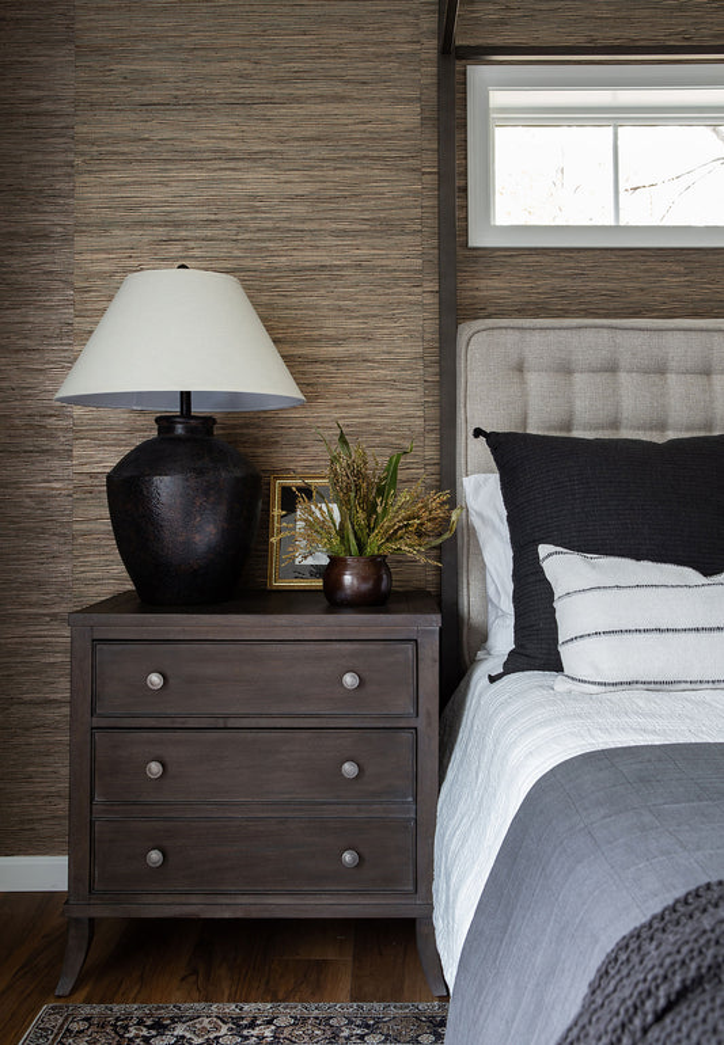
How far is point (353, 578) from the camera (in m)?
1.889
